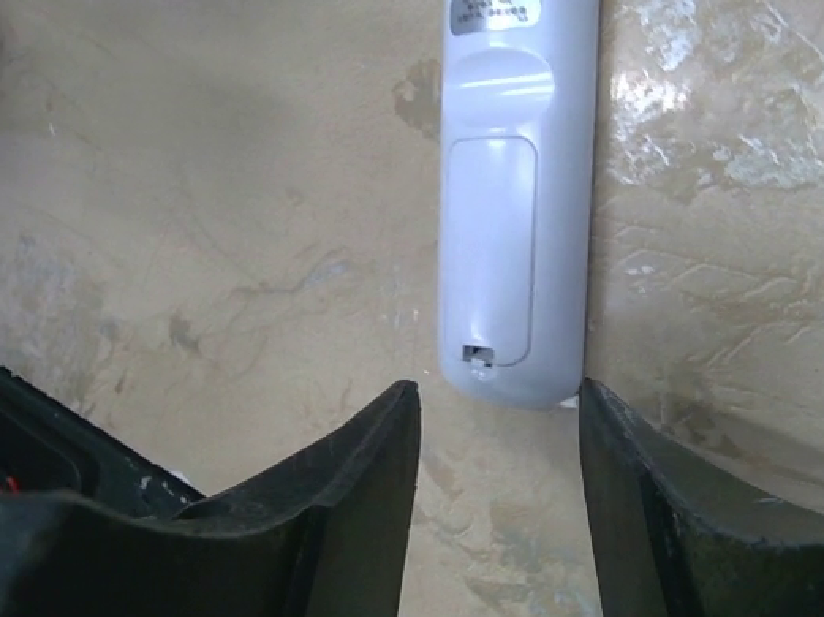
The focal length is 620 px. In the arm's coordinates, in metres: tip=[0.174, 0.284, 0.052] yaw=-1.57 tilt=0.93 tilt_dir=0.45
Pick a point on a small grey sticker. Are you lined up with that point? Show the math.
Small grey sticker: pixel (495, 5)
Spot straight below the gripper: (540, 380)
Error right in the image ≈ -0.009 m
Error up in the image ≈ 0.099 m
Image right, in the arm's axes = (cos(yaw), sin(yaw)) = (cos(-1.57), sin(-1.57)) = (0.001, -1.000)
Image up, in the arm's axes = (-sin(yaw), cos(yaw)) = (1.000, 0.001)
Move = error right * image right + error up * image up = -0.009 * (0.001, -1.000) + 0.099 * (1.000, 0.001) = (0.099, 0.009) m
New position = tip + move = (0.174, 0.284) + (0.099, 0.009) = (0.273, 0.293) m
Length of the move = sqrt(0.099^2 + 0.009^2) = 0.099 m
Lined up (within 0.02 m)? 0.099 >= 0.02, so no
